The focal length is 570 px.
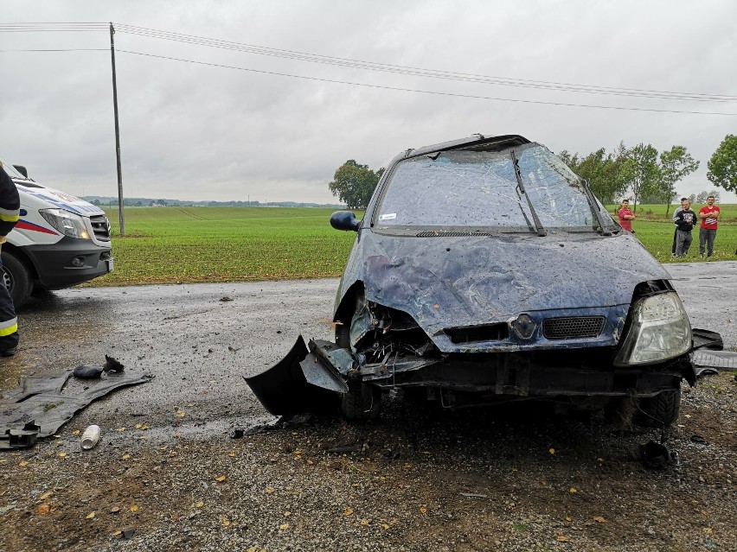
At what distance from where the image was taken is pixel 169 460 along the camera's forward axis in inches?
128

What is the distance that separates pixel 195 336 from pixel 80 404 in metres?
2.25

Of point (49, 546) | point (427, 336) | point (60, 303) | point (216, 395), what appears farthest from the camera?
point (60, 303)

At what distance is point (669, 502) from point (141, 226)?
2228 inches

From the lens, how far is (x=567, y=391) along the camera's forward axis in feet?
9.55

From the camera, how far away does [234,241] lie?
89.5 feet

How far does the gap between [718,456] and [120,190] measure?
112 feet

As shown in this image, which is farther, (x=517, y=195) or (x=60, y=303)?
(x=60, y=303)

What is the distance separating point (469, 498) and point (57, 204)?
23.1 feet

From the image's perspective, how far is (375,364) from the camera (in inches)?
123

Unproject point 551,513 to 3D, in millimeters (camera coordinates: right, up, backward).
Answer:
(866, -1126, -2686)

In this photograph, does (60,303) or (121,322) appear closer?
(121,322)

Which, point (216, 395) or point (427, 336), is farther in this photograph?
point (216, 395)

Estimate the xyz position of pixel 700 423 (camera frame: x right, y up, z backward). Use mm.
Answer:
(2262, -1008, -3869)

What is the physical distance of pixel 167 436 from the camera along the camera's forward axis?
3.61m

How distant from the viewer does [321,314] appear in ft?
25.2

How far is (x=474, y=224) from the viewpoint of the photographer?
3879 millimetres

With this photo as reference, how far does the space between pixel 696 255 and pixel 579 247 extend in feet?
57.8

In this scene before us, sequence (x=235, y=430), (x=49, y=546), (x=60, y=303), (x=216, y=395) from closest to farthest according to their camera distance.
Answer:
(x=49, y=546) → (x=235, y=430) → (x=216, y=395) → (x=60, y=303)

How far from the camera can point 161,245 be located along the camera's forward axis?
76.6 feet

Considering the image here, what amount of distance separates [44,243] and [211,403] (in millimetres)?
4714

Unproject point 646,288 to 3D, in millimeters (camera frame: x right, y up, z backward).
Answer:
(1540, -72, -3143)

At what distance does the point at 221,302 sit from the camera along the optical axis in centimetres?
861
